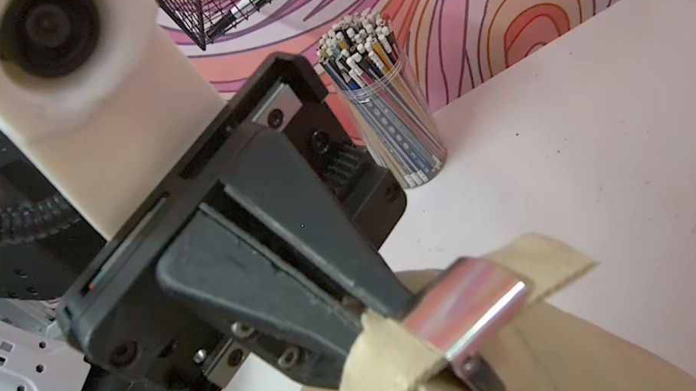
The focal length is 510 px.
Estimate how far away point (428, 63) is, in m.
0.708
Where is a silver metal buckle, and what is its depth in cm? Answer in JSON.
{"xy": [474, 312], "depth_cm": 9.9}
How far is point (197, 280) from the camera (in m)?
0.130
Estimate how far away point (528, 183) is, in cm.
54.6
